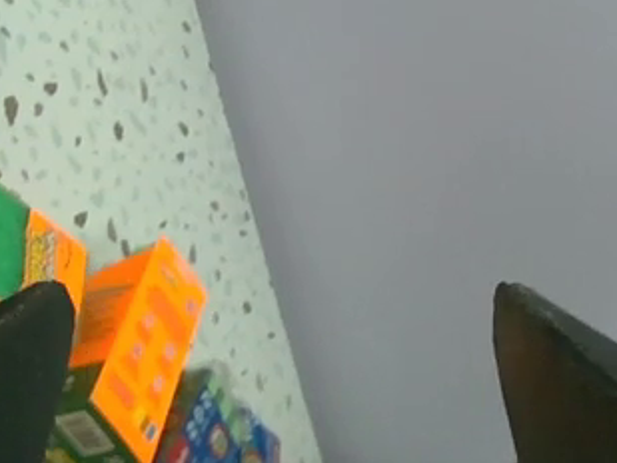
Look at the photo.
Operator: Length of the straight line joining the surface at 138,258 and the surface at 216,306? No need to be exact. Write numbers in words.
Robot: Two hundred thirty-four millimetres
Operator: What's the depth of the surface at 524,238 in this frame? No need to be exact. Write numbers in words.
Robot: Eight hundred seventy-seven millimetres
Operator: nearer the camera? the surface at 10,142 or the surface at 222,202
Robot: The surface at 10,142
